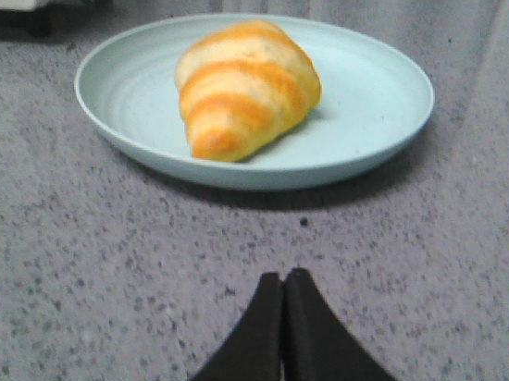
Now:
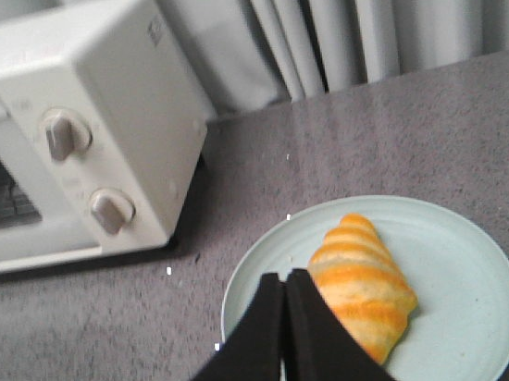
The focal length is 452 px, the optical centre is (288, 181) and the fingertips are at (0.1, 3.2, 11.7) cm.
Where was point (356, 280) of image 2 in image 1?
[259, 37]
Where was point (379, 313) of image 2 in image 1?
[278, 78]
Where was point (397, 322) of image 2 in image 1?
[295, 99]
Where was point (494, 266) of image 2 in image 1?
[410, 89]
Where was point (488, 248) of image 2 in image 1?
[407, 73]
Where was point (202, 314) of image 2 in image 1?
[58, 88]
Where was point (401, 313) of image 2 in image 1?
[301, 94]
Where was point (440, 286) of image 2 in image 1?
[346, 104]
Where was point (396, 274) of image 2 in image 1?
[305, 53]
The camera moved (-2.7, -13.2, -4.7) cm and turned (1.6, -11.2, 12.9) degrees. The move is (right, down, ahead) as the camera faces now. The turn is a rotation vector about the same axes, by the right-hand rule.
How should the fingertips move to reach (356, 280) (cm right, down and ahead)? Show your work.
Same point in image 1: (259, 37)
Lens distortion: small
Corrected for the turn = (259, 37) rotated by (-1.6, 11.2, -12.9) degrees = (317, 51)
Disparity in y = 51 - 280 = -229 px
Pixels from centre = 51 - 181 = -130 px
Depth = (focal length * move down - pixels from centre * move ahead) / disparity = (452 * (-13.2) - (-130) * (-4.7)) / (-229) = (-5966.4 - 611) / (-229) = -6577.4 / (-229) = 28.7 cm
Right of the camera = (x - centre x) * depth / focal length = (356 - 288) * 28.7 / 452 = 4.3 cm
Down from the camera = (y - centre y) * depth / focal length = (280 - 181) * 28.7 / 452 = 6.3 cm
Offset = (right, down, depth) - fingertips = (4.3, 6.3, 28.7) - (0.1, 3.2, 11.7) = (4.2, 3.1, 17.0) cm
Between the fingers? no
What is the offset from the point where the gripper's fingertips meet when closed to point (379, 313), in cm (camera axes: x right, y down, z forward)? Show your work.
Same point in image 1: (278, 78)
Lens distortion: small
Corrected for the turn = (278, 78) rotated by (-1.6, 11.2, -12.9) degrees = (345, 85)
Disparity in y = 85 - 313 = -228 px
Pixels from centre = 85 - 181 = -96 px
Depth = (focal length * move down - pixels from centre * move ahead) / disparity = (452 * (-13.2) - (-96) * (-4.7)) / (-228) = (-5966.4 - 451.2) / (-228) = -6417.6 / (-228) = 28.1 cm
Right of the camera = (x - centre x) * depth / focal length = (379 - 288) * 28.1 / 452 = 5.7 cm
Down from the camera = (y - centre y) * depth / focal length = (313 - 181) * 28.1 / 452 = 8.2 cm
Offset = (right, down, depth) - fingertips = (5.7, 8.2, 28.1) - (0.1, 3.2, 11.7) = (5.6, 5.0, 16.4) cm
Between the fingers? no
